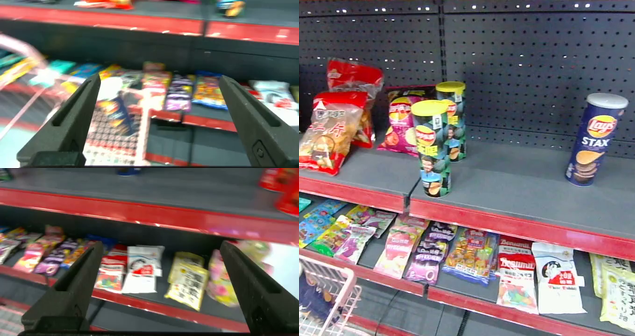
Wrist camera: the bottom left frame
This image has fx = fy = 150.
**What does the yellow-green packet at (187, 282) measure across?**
12.3 cm.

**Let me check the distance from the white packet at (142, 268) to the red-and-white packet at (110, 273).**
14.2 cm.

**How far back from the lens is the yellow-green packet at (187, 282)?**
63.6 cm.

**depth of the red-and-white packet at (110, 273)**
67.2 cm.

